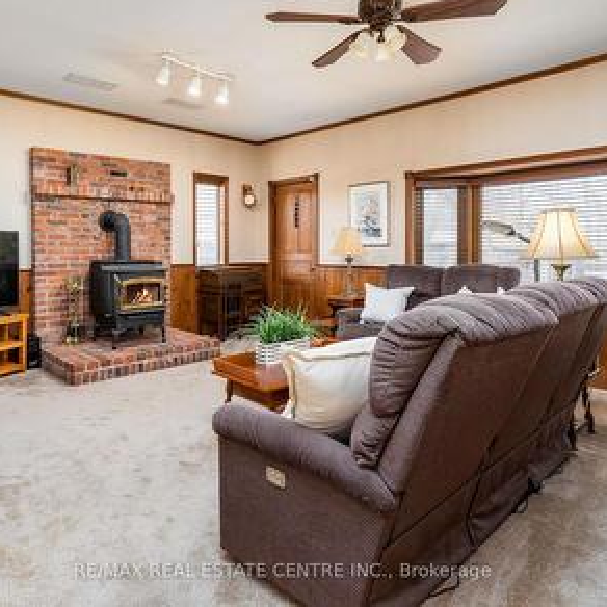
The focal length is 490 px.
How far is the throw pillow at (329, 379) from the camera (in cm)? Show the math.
Edges: (333, 342), (333, 433)
Physical size ≈ 28.3 cm
Size in the image = 433 - 342 = 91 px
Distance from the camera = focal length · physical size / size in the image = 490 · 28.3 / 91 = 152.4 cm
